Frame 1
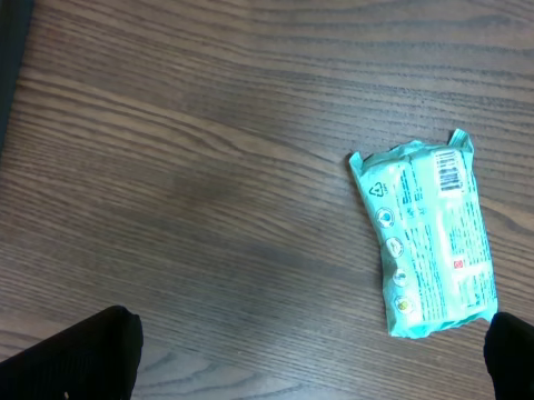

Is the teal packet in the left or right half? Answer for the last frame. right
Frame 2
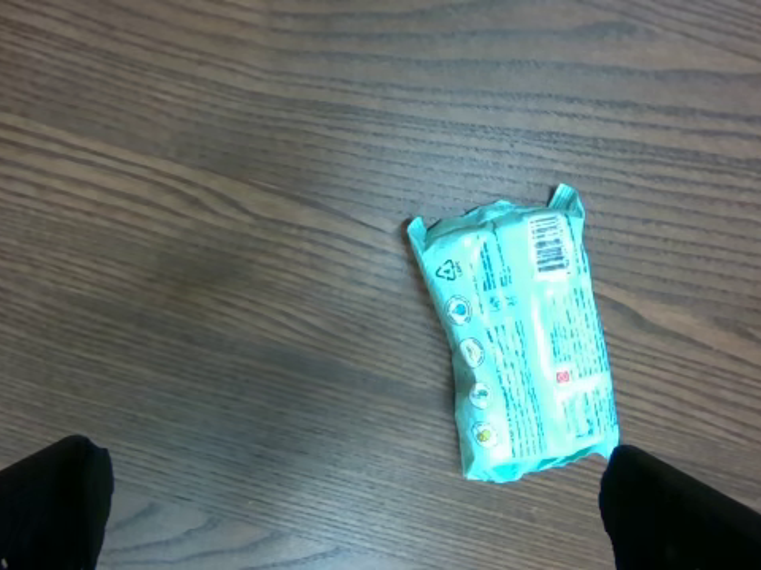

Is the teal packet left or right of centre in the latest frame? right
